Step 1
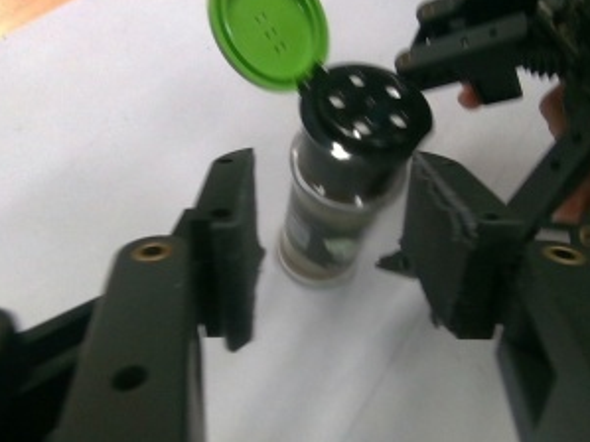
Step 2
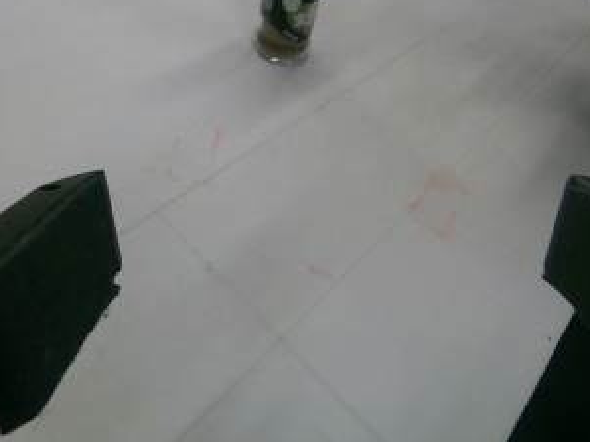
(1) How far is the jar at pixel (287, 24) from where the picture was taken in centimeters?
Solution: 28.5 centimeters.
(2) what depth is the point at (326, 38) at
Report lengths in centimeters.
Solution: Roughly 33.4 centimeters.
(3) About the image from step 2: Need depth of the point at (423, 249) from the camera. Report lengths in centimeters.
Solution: The point at (423, 249) sits about 24.5 centimeters away.
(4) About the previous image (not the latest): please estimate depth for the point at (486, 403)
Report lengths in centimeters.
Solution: Its depth is about 19.0 centimeters.
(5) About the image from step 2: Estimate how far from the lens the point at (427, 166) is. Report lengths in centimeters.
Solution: It's about 28.2 centimeters away.
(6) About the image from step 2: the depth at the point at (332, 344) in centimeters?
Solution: The depth is 20.5 centimeters.
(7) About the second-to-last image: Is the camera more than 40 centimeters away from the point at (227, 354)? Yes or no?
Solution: No.
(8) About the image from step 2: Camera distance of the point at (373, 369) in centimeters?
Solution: That's 20.2 centimeters.
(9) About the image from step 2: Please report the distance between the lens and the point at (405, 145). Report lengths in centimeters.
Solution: 28.8 centimeters, roughly.
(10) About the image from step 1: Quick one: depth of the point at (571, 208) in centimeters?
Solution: Maybe 13.8 centimeters.
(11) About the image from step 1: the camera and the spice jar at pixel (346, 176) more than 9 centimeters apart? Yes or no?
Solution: Yes.
